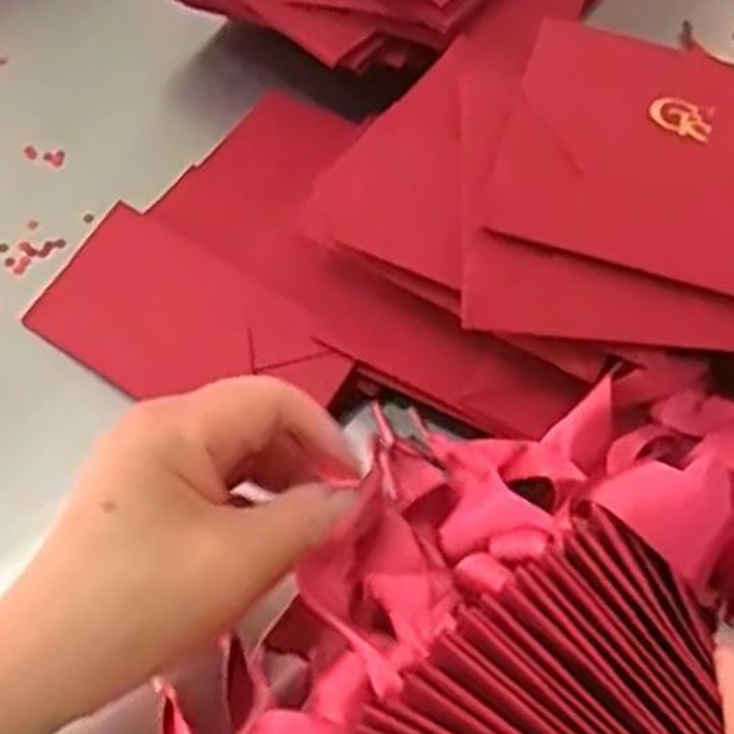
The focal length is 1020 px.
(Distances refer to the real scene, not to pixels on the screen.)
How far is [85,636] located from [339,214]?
0.205 m

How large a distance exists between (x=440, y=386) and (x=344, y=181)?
0.097 m

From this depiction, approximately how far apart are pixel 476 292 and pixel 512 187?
0.044m

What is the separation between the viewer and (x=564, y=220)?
0.382 meters

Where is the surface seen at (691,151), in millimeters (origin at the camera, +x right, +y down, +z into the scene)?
(132, -87, 409)

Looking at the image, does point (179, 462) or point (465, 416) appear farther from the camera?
point (465, 416)

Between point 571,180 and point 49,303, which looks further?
point 49,303

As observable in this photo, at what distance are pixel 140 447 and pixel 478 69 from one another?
249 mm

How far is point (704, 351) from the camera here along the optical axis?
39.5cm

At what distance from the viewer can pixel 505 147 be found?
403mm

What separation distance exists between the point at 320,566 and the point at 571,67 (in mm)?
260

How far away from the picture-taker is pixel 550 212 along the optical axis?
0.383m

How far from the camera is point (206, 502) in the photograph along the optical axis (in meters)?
0.290

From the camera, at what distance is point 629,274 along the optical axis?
1.253 ft

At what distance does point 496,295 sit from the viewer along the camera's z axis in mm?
384

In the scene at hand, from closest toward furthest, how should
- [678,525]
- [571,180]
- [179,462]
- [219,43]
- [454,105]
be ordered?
[678,525]
[179,462]
[571,180]
[454,105]
[219,43]

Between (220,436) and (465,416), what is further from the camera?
(465,416)

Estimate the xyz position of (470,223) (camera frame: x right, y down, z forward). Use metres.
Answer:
(0.040, -0.056, 0.393)

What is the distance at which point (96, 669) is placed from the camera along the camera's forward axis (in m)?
0.283

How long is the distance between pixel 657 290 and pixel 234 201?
0.204 m

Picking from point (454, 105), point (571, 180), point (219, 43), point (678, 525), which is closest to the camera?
point (678, 525)

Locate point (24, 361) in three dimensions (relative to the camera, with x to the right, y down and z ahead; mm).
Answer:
(-149, -2, 448)

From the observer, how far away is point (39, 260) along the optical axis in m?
0.477
